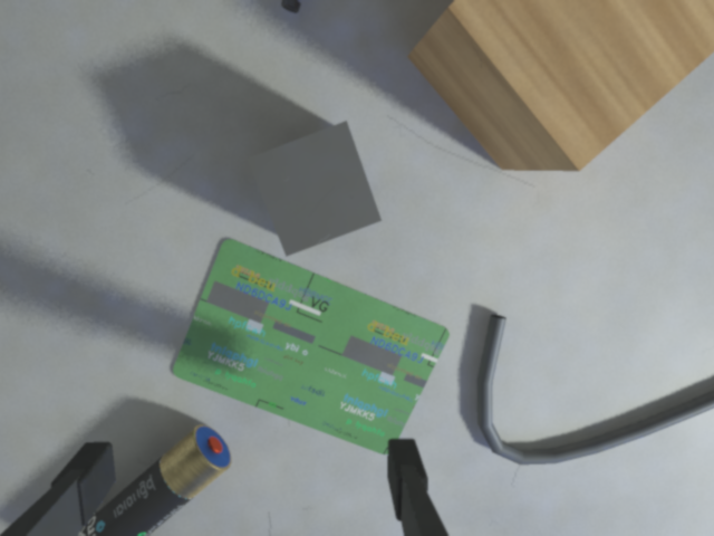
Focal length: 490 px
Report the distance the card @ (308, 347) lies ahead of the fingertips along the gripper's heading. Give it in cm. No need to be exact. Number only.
3

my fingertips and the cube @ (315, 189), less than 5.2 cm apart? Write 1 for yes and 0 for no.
0

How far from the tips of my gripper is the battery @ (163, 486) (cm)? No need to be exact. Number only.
4

